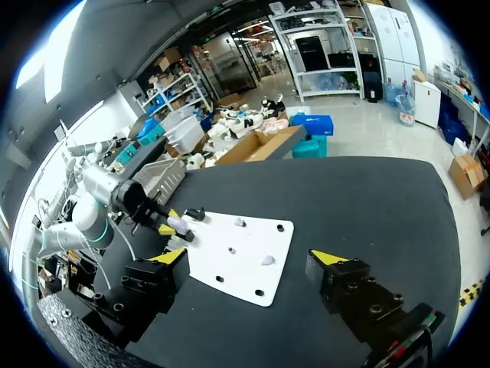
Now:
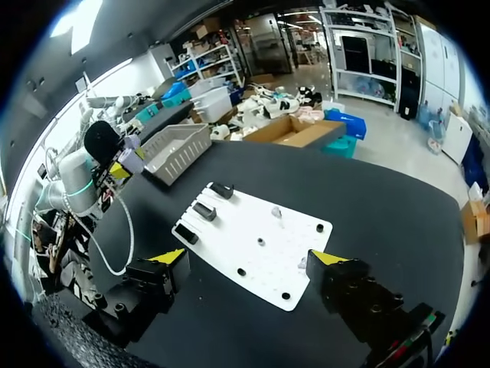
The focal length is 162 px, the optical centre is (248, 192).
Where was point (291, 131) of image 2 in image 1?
[259, 145]
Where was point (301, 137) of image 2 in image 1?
[265, 150]
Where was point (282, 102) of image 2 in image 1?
[246, 120]
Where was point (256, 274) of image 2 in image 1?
[232, 279]
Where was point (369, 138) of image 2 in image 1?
[339, 131]
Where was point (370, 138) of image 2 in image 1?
[341, 131]
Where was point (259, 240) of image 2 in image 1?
[230, 249]
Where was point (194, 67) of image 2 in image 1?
[162, 100]
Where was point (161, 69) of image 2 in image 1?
[132, 107]
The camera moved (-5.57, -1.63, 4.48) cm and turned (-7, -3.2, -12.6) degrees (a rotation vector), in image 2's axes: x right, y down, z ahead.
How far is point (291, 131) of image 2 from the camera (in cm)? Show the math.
In image 1: (259, 145)
Lens distortion: too large to triangulate
Depth: about 88.8 cm
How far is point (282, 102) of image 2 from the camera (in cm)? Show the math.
In image 1: (246, 120)
Lens distortion: too large to triangulate
Depth: about 82.5 cm
